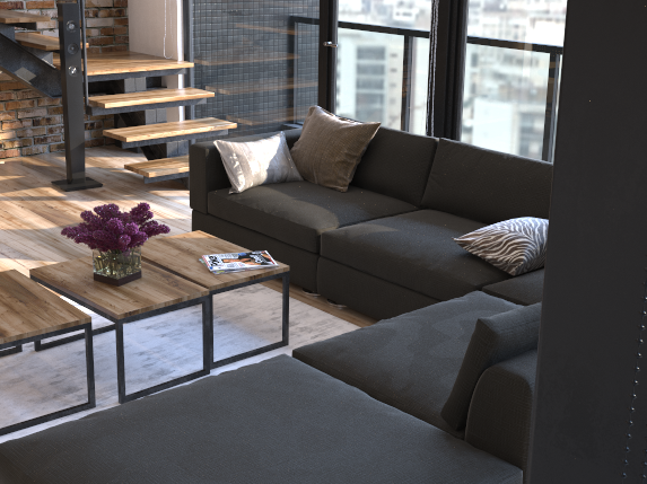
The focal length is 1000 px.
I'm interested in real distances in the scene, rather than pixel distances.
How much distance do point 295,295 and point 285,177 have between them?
2.68ft

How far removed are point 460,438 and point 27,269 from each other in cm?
300

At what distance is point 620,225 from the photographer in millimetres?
653

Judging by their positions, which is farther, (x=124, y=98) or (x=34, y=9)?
(x=34, y=9)

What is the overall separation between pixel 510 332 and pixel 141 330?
2.12 meters

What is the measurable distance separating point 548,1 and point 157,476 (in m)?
3.45

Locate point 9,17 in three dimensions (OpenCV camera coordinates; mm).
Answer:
(-1997, -1430, 6375)

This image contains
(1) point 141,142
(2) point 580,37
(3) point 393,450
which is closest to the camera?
(2) point 580,37

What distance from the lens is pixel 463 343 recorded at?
10.8 ft

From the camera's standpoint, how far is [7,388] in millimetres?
3764

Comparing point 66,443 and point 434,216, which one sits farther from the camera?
point 434,216

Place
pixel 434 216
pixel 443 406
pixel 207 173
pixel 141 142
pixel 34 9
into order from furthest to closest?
1. pixel 34 9
2. pixel 141 142
3. pixel 207 173
4. pixel 434 216
5. pixel 443 406

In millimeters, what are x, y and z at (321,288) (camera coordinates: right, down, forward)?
(-10, 215, 4675)

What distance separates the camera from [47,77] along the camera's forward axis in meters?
7.06

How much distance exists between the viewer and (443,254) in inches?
166

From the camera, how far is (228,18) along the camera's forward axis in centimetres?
700

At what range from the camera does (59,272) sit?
3973 millimetres

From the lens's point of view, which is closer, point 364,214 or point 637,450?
point 637,450

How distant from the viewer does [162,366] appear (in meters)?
3.98

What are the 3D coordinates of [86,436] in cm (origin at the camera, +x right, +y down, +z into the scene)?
(-63, 51, 266)

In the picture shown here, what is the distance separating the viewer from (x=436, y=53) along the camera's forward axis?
555 centimetres

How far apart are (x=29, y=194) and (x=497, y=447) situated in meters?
4.59

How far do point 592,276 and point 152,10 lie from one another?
7294mm
